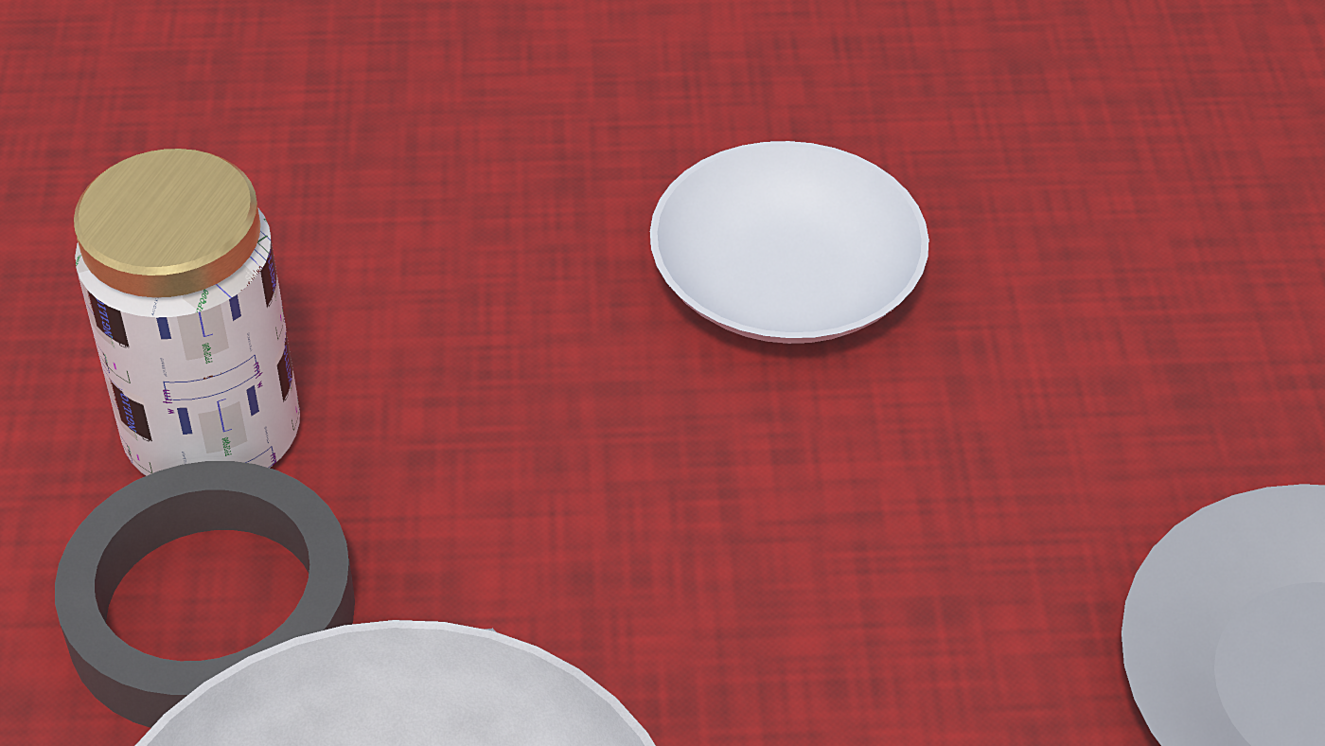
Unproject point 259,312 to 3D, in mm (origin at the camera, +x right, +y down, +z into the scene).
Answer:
(-144, -21, 816)

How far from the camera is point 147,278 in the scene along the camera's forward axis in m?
0.781

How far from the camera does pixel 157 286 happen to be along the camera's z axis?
78.3 centimetres

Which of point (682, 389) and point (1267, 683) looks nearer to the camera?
point (1267, 683)

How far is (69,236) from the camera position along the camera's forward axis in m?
0.960

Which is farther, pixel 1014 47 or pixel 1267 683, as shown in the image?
pixel 1014 47

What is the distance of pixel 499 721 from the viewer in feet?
2.473

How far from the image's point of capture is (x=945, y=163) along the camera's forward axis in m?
0.995

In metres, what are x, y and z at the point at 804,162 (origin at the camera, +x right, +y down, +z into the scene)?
(0.060, -0.089, 0.966)

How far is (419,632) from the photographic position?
0.740 meters

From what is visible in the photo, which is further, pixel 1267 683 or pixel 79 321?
pixel 79 321

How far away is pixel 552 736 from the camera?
74.7 cm

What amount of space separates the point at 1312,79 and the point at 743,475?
0.351 metres

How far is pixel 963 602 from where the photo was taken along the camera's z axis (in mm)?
838

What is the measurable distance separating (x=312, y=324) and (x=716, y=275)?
166 millimetres

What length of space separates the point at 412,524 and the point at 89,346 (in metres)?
0.163

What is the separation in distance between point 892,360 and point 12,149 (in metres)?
0.394
